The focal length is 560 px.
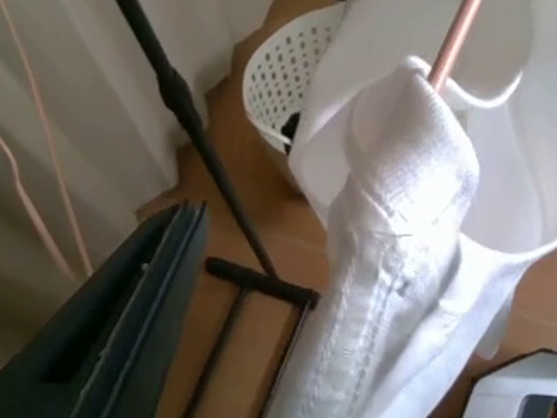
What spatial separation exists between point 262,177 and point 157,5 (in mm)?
503

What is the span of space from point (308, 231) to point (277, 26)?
2.267 feet

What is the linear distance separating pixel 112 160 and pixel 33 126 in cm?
27.3

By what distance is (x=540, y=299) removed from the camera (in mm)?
1281

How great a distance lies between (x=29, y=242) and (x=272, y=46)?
67.5 cm

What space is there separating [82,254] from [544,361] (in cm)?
98.6

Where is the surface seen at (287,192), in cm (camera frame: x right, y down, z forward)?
(3.1, -4.3, 150.7)

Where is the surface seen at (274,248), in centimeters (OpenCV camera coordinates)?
(-0.5, 10.3, 144.5)

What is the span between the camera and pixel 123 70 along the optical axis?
120.8 centimetres

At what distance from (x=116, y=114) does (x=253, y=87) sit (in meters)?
0.31

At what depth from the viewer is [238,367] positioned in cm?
132.2

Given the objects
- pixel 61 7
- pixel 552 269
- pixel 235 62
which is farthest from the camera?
pixel 235 62

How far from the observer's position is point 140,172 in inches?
55.29

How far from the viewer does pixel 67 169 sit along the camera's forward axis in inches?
44.92

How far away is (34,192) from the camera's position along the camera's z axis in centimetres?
107.6

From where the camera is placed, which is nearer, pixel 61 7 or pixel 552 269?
pixel 61 7

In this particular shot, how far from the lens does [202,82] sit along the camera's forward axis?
1.55 metres

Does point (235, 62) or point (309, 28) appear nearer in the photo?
point (309, 28)

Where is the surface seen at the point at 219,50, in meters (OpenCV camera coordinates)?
(-0.151, -0.432, 1.577)

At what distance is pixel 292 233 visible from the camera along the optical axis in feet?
4.78

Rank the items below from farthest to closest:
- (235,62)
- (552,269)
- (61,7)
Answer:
1. (235,62)
2. (552,269)
3. (61,7)

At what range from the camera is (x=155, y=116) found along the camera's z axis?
1371 millimetres
